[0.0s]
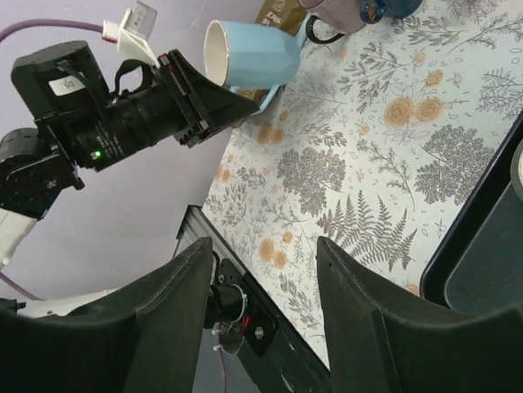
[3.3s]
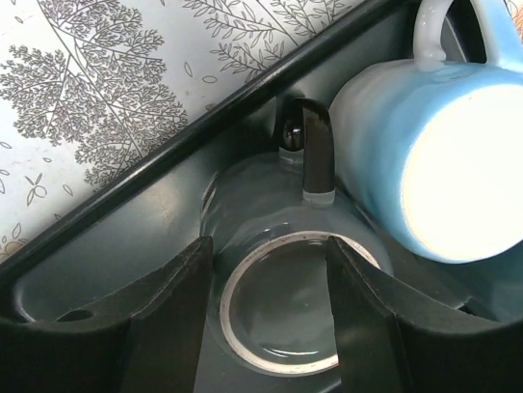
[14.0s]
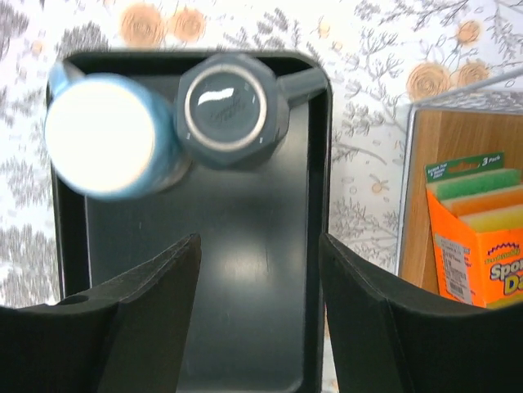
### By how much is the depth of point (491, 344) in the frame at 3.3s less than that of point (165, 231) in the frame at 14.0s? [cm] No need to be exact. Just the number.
26

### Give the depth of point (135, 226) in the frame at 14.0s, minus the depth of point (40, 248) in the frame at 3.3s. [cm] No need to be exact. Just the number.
10

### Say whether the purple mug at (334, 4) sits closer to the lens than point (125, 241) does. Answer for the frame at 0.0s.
Yes

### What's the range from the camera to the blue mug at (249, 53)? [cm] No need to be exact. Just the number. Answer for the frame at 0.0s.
41

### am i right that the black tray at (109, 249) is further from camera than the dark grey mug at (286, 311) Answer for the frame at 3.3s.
Yes

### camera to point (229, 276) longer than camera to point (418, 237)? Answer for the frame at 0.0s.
Yes

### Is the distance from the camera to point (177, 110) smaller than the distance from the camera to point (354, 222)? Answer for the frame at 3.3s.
No

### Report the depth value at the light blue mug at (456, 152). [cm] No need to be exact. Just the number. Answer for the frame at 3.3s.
14

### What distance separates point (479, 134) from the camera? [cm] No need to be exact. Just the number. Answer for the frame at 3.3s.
14

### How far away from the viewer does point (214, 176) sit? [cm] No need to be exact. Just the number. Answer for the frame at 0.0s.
79

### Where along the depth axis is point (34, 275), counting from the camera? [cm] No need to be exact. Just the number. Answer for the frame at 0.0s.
74

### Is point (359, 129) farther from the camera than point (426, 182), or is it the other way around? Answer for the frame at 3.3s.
point (359, 129)

